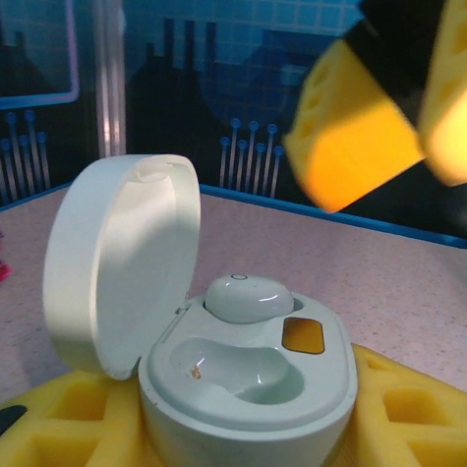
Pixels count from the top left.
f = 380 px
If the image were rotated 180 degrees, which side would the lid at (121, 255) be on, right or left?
Right.
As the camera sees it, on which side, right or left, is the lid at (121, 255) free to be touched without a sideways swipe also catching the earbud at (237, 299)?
Left.
